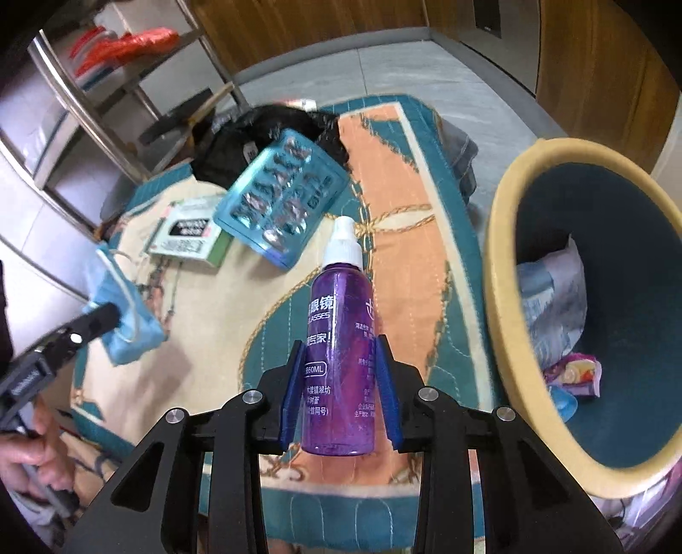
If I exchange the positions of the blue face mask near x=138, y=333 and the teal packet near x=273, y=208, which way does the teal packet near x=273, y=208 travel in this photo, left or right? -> left
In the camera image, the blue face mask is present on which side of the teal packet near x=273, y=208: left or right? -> left
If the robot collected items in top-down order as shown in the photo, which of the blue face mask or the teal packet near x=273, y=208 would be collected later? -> the blue face mask
